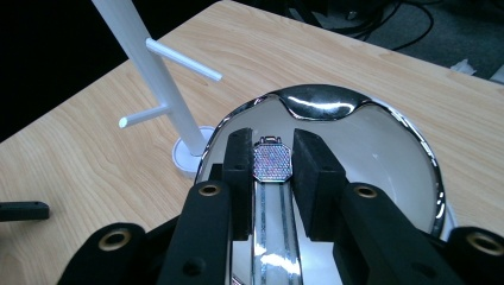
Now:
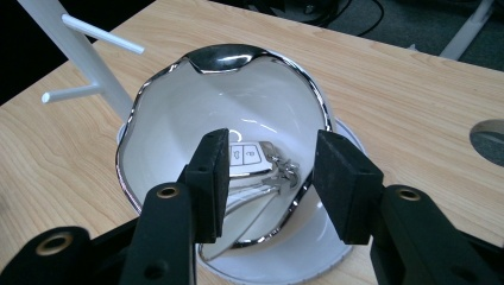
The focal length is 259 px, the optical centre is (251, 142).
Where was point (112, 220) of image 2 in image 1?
hidden
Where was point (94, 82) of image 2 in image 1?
[163, 103]
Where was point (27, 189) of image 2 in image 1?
[83, 195]
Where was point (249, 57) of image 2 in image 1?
[352, 106]
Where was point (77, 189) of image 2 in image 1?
[131, 202]
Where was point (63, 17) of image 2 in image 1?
[147, 41]
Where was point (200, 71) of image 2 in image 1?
[294, 116]
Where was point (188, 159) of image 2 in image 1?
hidden
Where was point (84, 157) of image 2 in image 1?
[138, 168]
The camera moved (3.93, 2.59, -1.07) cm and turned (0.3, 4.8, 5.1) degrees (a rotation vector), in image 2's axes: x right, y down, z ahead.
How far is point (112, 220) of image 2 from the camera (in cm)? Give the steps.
In image 1: hidden, so can't triangulate
Depth ≈ 23.5 cm
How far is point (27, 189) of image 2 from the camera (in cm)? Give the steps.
In image 1: (83, 195)
Lens distortion: small
With the camera's turn undone = (83, 195) rotated by (-0.3, -4.8, -5.1) degrees = (56, 216)
Shift in x = 56 - 27 = 29 px
Pixels from centre = 56 - 251 = -195 px
Depth = (focal length · move right - pixels from centre · move ahead) / shift = (259 · 3.93 - (-195) · (-1.07)) / 29 = (1017.87 - 208.65) / 29 = 809.22 / 29 = 27.9 cm
